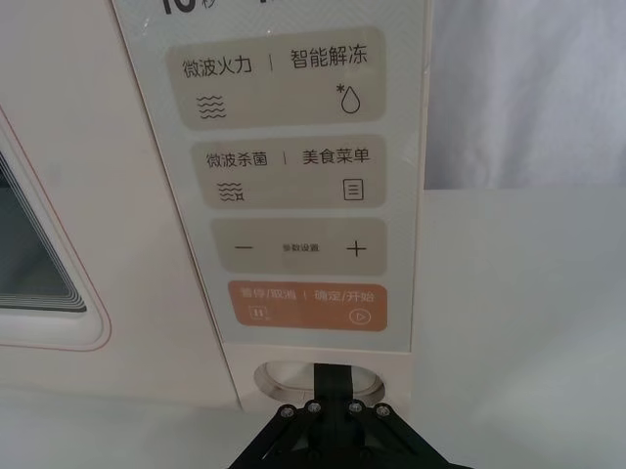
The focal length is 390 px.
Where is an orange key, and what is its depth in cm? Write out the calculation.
Location: (308, 306)
Edges: (232, 303), (387, 308)
Apparent span = √((387 − 232)² + (308 − 303)²) = 155 px
True span ≈ 5.9 cm
Distance from the camera = focal length × true span / apparent span = 390 × 5.9 / 155 = 14.8 cm
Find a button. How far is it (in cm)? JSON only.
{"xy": [278, 376], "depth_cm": 17.5}
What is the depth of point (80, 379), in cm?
20.4
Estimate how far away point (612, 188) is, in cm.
36.6
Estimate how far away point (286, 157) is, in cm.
11.3
